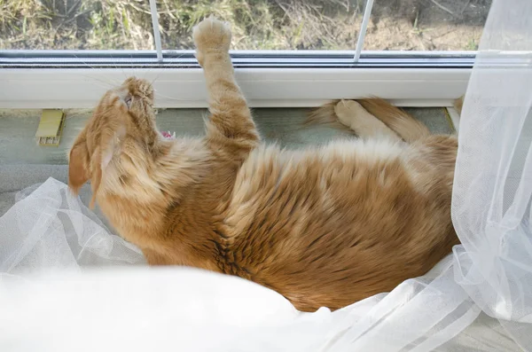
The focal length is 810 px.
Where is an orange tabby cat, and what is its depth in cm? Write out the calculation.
Pixel: (271, 191)
Opposite edges: (72, 151), (452, 228)
Size in pixels = sqrt((452 - 72)^2 + (228 - 151)^2) = 388 px
Real size ≈ 43.0 cm
Distance = focal length * real size / size in pixels = 810 * 43.0 / 388 = 89.8 cm
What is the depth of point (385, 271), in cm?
84.7
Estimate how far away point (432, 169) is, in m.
0.92
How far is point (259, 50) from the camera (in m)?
1.09
